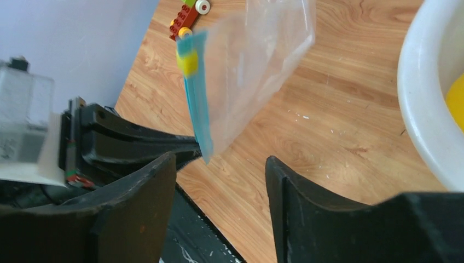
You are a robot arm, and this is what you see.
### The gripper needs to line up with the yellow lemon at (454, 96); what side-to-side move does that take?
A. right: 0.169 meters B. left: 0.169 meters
A

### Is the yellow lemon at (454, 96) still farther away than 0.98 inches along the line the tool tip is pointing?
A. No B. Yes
B

